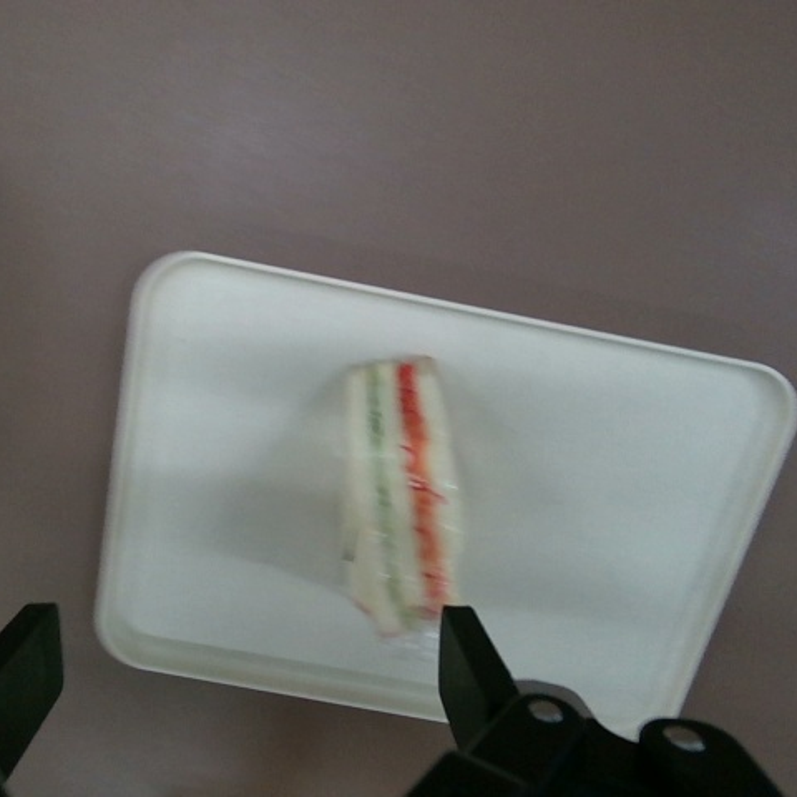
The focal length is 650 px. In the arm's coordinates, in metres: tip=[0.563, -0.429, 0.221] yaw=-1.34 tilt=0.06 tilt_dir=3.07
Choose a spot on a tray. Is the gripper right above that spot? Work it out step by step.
Tray: pixel (264, 400)
Going straight down, the gripper lands at: (287, 412)
Offset right in the picture ≈ -0.013 m
Offset up in the picture ≈ 0.006 m
Picture right, in the arm's axes = (cos(yaw), sin(yaw)) = (cos(-1.34), sin(-1.34)) = (0.229, -0.973)
Picture up, in the arm's axes = (-sin(yaw), cos(yaw)) = (0.973, 0.229)
Move = offset right · picture right + offset up · picture up = -0.013 · (0.229, -0.973) + 0.006 · (0.973, 0.229) = (0.003, 0.014) m
Target = tip + move = (0.563, -0.429) + (0.003, 0.014) = (0.566, -0.415) m
Distance to move = √(0.003² + 0.014²) = 0.014 m
Lined up (within 0.02 m)? 0.014 < 0.02, so yes
